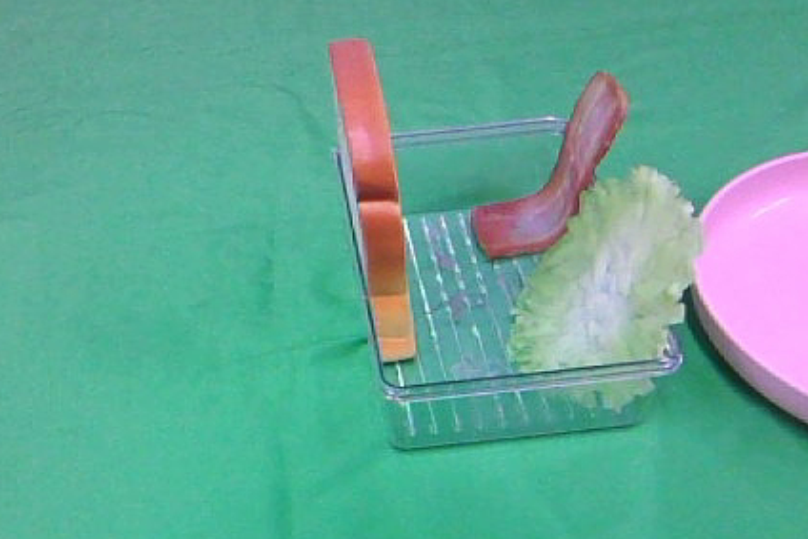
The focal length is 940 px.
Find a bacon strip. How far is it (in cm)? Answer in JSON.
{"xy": [526, 223], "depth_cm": 54.2}
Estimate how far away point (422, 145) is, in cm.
52.9
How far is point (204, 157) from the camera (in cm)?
60.5
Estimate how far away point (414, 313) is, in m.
0.504
